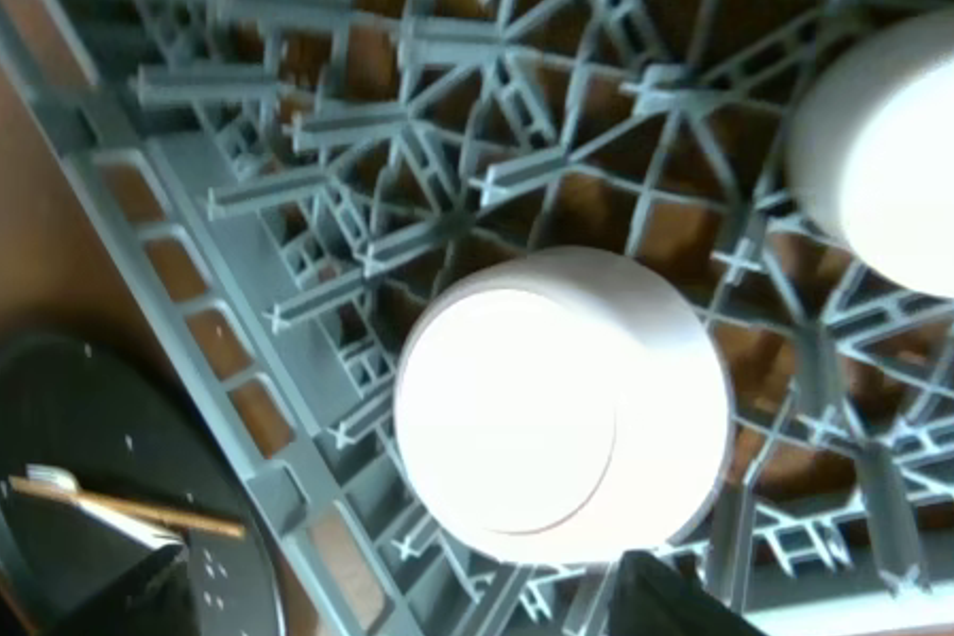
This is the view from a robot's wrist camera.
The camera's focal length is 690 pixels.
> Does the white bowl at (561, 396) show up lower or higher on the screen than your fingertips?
Higher
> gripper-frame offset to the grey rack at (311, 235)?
4.8 cm left / 3.0 cm down / 26.5 cm forward
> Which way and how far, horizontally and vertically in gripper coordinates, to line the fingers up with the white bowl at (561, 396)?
5.2 cm right / 4.3 cm down
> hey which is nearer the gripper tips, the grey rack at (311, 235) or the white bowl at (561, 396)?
The white bowl
